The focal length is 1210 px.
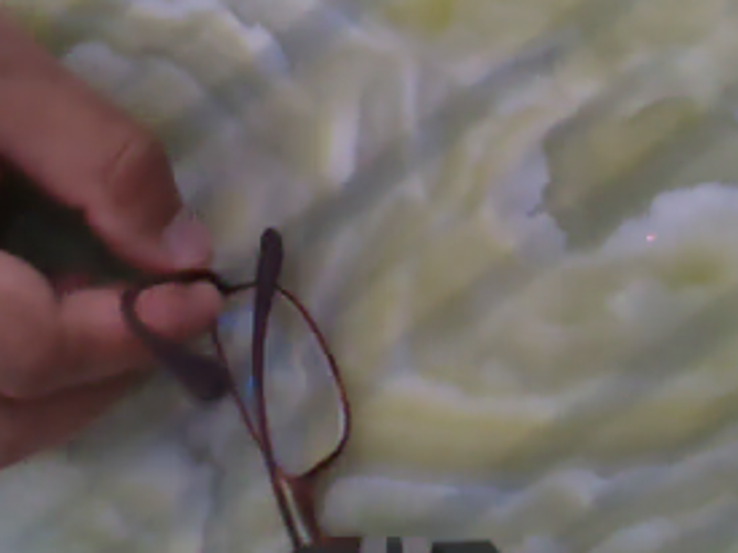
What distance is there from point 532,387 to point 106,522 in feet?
0.365

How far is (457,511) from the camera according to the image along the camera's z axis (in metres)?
0.295

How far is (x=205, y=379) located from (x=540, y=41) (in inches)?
4.48

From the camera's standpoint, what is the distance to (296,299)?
29.9 centimetres

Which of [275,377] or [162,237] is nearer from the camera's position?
[162,237]

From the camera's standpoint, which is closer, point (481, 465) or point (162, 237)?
point (162, 237)

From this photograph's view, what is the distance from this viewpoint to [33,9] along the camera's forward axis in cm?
30.8

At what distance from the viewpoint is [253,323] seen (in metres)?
0.299

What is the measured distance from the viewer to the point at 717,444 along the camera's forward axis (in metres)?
0.287

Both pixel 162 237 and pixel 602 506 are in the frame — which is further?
pixel 602 506

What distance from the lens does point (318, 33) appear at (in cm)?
29.7

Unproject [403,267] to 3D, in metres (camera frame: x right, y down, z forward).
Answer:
(0.009, -0.002, 0.296)

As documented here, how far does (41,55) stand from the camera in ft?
0.819

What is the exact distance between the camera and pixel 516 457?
29.3 centimetres

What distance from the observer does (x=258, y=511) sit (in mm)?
302

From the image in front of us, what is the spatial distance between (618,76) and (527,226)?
0.042 m

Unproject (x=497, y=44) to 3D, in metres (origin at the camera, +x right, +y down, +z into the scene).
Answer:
(0.031, -0.056, 0.291)

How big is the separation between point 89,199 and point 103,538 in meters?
0.100

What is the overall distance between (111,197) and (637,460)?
13.7 cm

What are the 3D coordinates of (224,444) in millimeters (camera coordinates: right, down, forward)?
(-36, 41, 303)

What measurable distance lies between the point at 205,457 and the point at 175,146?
0.255ft
